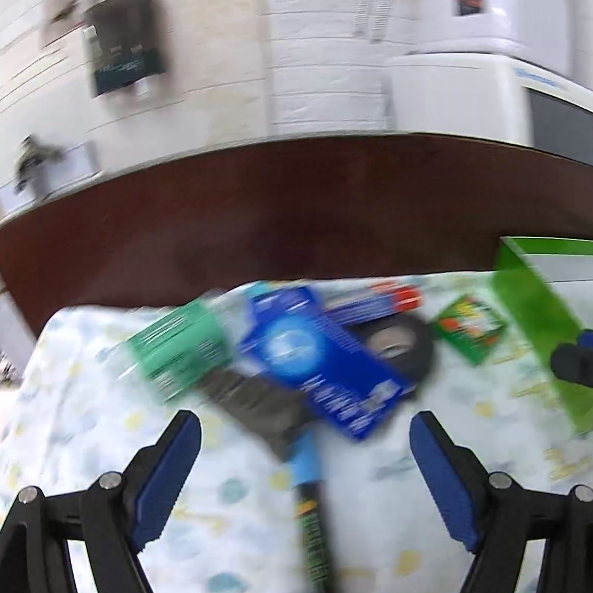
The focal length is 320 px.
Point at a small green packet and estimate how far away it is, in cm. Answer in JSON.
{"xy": [469, 324], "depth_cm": 26.0}
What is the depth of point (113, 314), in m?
0.289
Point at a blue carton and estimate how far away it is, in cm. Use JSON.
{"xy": [297, 343], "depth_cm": 20.2}
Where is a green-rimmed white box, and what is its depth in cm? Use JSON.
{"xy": [565, 282], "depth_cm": 32.3}
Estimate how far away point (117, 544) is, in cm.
4.7
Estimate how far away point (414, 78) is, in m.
0.401
